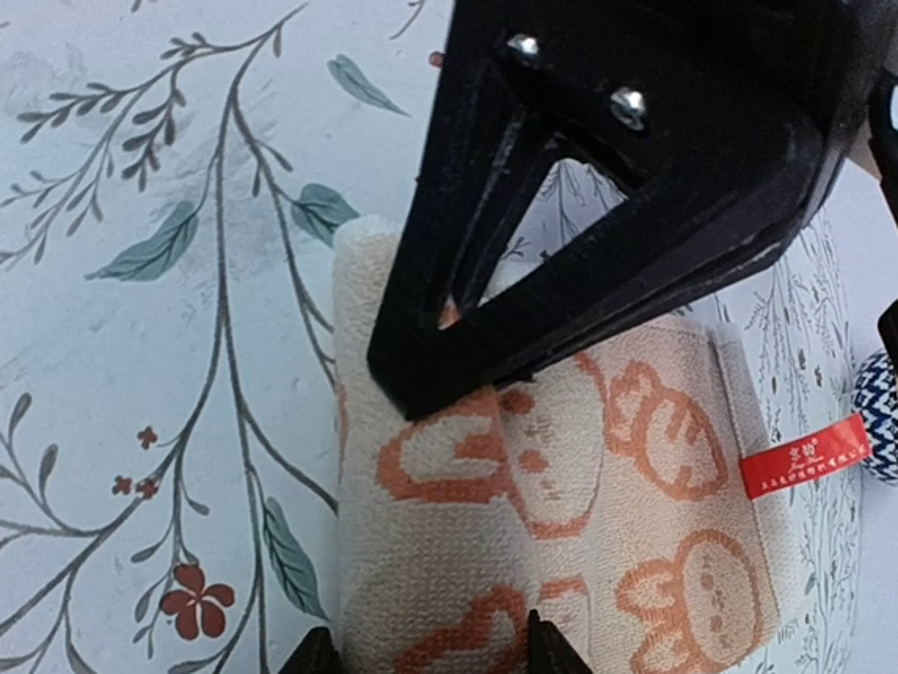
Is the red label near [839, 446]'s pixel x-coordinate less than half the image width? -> No
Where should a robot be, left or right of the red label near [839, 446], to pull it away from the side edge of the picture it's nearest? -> Left
